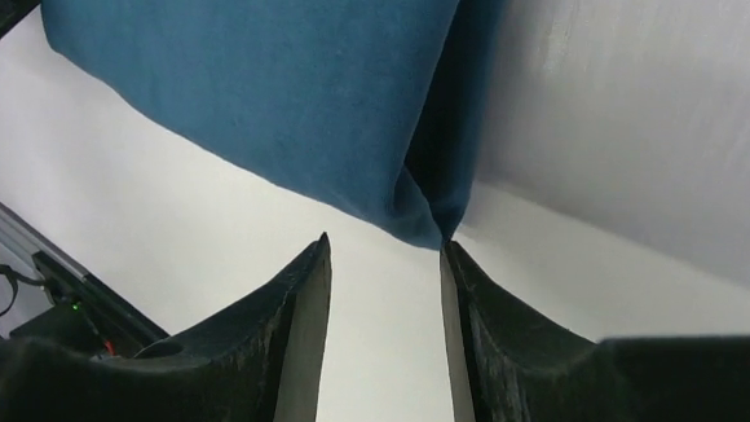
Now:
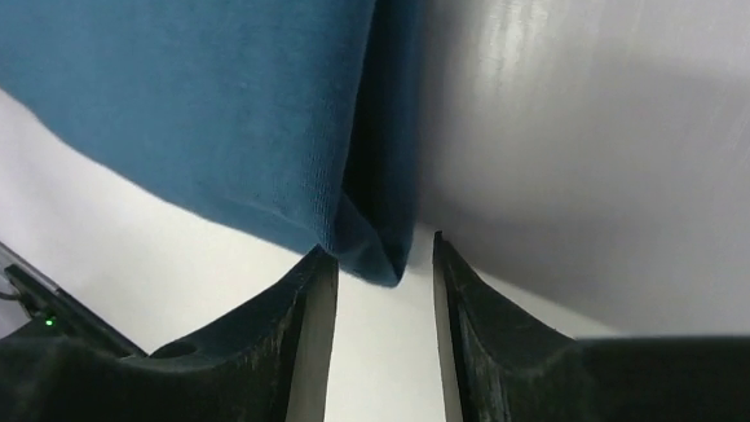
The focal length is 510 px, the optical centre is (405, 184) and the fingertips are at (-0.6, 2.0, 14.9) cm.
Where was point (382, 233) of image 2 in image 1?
[435, 204]
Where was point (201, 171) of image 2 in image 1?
[282, 133]
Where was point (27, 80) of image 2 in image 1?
[122, 60]
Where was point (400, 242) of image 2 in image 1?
[453, 211]
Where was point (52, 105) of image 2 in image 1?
[144, 79]
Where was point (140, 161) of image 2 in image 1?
[226, 130]
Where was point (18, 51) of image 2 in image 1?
[118, 34]
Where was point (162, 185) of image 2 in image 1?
[245, 152]
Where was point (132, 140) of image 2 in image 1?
[222, 111]
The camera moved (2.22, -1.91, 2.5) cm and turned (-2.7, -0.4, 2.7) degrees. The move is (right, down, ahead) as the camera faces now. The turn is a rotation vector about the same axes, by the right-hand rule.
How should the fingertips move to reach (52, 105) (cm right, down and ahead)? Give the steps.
In image 1: (144, 79)
Lens distortion: small
With the camera's turn undone = (144, 79) rotated by (2.7, 0.4, -2.7) degrees = (141, 67)
Disparity in x = 141 - 52 = 89 px
Pixels from centre = 141 - 405 = -264 px
Depth = (focal length · move right - pixels from centre · move ahead) / disparity = (510 · 2.22 - (-264) · 2.5) / 89 = (1132.2 - (-660)) / 89 = 1792.2 / 89 = 20.1 cm
Right of the camera ≈ -14.2 cm
Down from the camera ≈ -3.1 cm
From the fingertips = (right, down, depth) - fingertips = (-14.2, -3.1, 20.1) - (-0.6, 2.0, 14.9) = (-13.6, -5.1, 5.2) cm
Between the fingers? no
